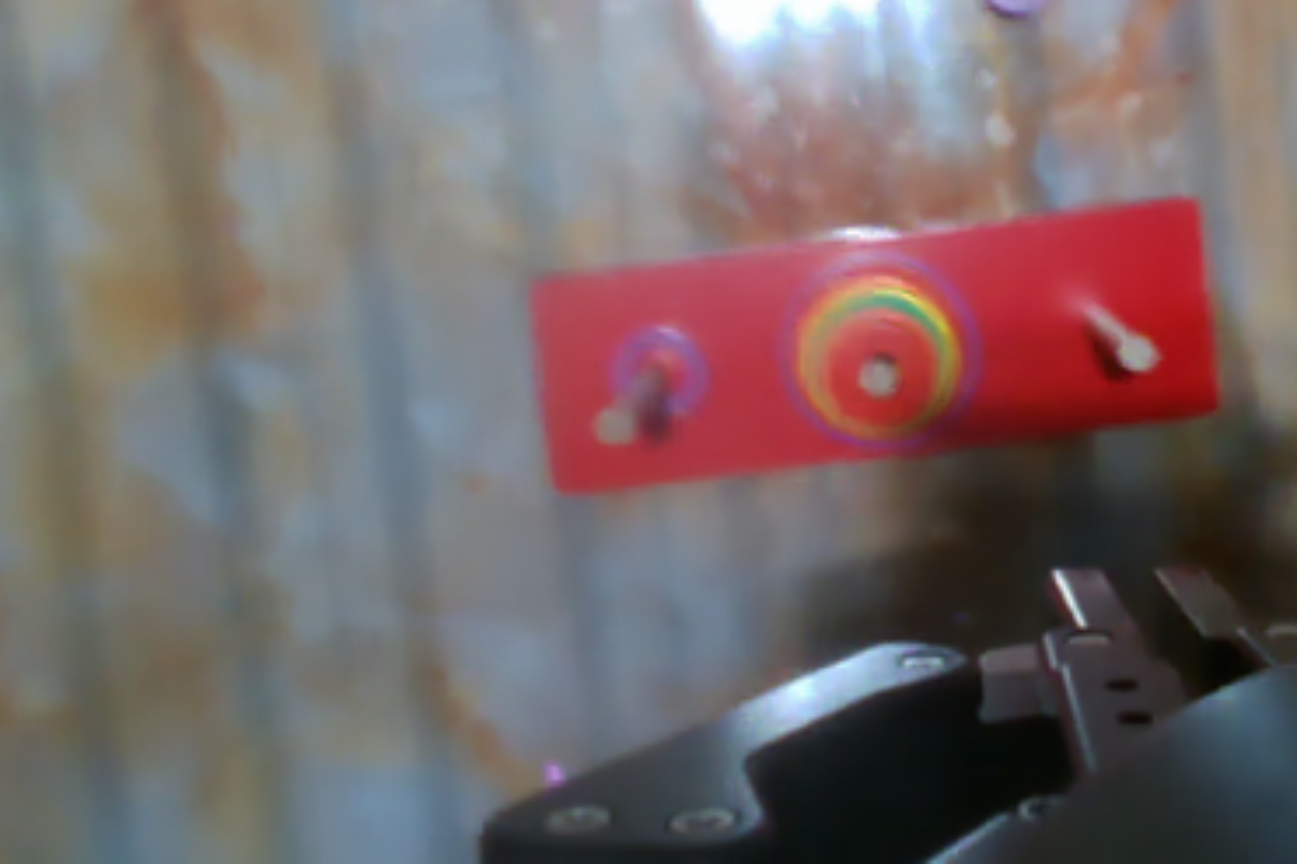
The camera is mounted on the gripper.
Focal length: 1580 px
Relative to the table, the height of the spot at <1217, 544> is 0 mm.
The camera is 426 mm above the table.
